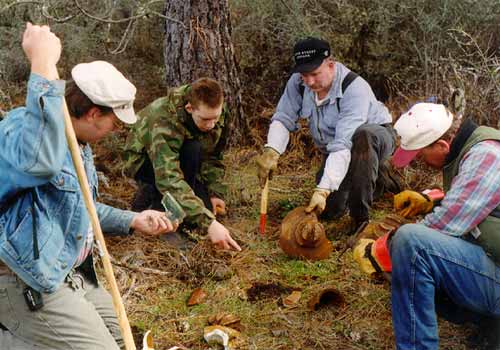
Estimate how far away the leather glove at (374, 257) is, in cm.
315.2
